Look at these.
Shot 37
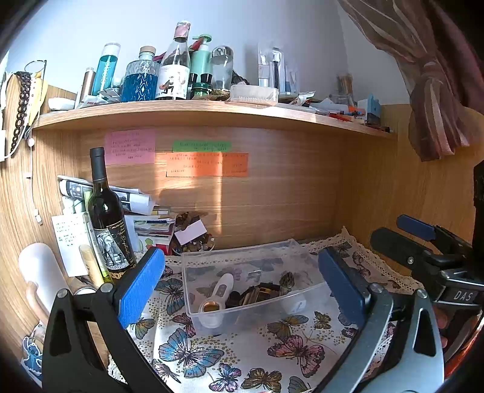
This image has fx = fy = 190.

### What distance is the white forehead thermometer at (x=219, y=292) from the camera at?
about 0.307 metres

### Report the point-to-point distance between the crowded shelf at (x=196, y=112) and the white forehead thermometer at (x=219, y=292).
about 0.301 metres

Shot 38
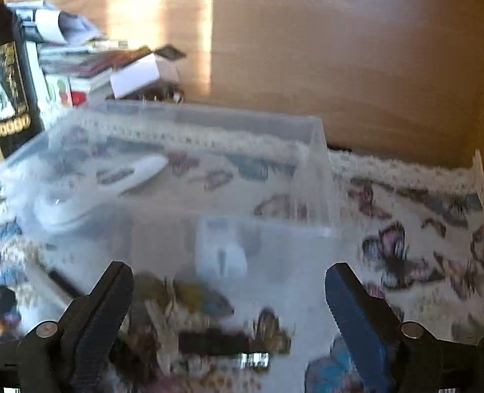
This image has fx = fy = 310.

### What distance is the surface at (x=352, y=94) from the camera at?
about 0.377 metres

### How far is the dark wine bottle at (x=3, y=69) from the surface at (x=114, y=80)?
about 0.150 metres

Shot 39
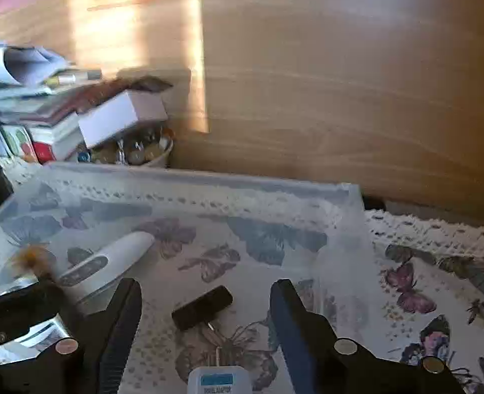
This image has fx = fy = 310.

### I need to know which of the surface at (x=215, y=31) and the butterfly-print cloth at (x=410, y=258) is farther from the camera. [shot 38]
the surface at (x=215, y=31)

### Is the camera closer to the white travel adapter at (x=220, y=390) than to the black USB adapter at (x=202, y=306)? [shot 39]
yes

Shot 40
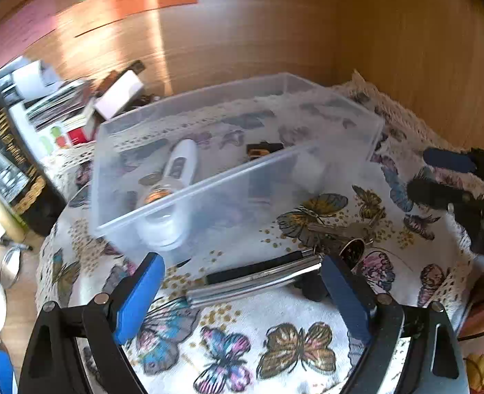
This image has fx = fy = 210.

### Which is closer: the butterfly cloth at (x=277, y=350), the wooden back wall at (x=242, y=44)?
the butterfly cloth

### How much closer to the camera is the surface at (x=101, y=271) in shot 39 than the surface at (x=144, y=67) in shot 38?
0.143 metres

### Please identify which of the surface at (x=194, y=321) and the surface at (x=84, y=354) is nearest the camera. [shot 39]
the surface at (x=84, y=354)

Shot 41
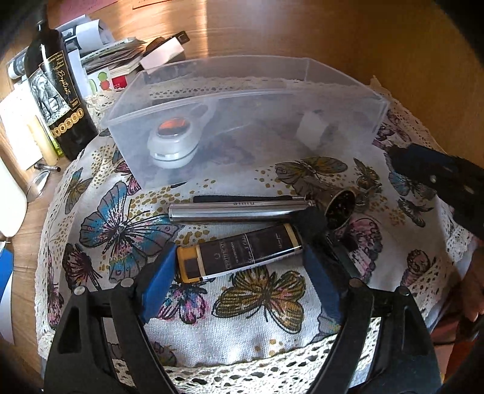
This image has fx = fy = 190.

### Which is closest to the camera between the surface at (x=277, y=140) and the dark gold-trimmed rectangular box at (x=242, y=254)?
the dark gold-trimmed rectangular box at (x=242, y=254)

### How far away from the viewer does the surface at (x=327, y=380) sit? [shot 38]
about 0.158 metres

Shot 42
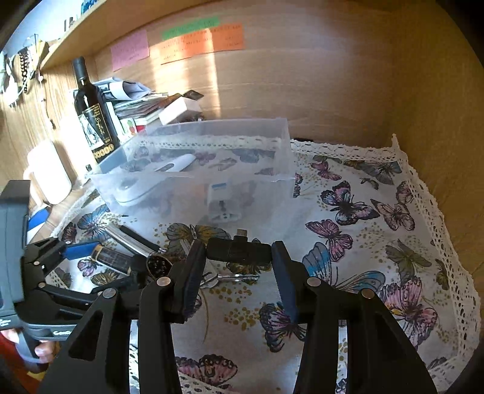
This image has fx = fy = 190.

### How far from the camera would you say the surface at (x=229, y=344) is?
about 0.110 metres

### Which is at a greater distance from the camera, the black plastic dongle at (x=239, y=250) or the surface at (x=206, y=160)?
the surface at (x=206, y=160)

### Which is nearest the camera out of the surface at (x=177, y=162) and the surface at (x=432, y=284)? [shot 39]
the surface at (x=432, y=284)

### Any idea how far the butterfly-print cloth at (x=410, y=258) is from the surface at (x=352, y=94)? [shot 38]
about 0.235 metres

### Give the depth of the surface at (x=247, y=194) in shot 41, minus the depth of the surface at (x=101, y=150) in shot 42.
-0.166 metres

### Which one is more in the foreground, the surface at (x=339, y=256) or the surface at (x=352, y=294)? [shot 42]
the surface at (x=352, y=294)

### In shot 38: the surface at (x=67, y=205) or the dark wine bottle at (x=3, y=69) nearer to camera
the surface at (x=67, y=205)

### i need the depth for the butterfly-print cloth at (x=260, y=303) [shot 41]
about 0.095 metres

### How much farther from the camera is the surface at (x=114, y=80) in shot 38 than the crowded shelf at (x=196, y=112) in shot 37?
0.126 metres

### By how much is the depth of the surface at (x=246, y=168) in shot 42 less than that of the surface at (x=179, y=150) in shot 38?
0.074 metres

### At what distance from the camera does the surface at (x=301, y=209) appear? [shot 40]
about 0.185 metres

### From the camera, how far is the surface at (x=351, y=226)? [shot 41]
about 0.127 metres

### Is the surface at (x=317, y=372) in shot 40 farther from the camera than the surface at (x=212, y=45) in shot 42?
no

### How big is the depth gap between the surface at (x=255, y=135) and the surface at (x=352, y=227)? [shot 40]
about 0.104 metres

